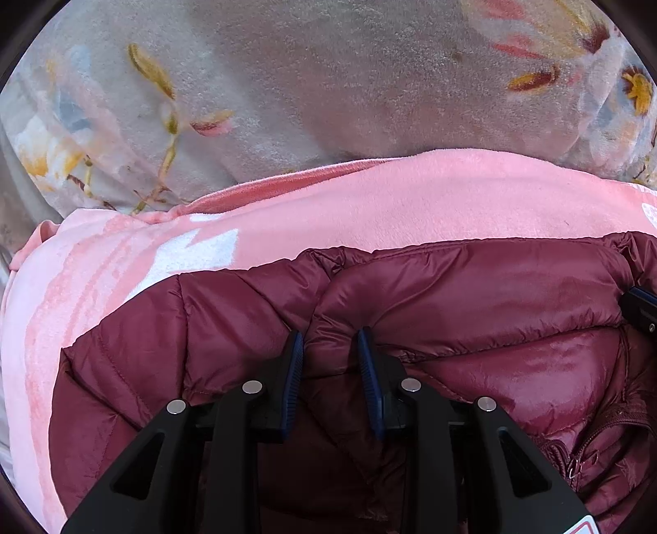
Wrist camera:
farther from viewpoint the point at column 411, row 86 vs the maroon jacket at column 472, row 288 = The point at column 411, row 86.
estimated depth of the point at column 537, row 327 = 81 mm.
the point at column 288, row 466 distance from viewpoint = 81 mm.
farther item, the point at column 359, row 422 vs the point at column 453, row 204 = The point at column 453, row 204.
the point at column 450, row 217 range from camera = 139 mm.
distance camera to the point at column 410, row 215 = 148 mm.
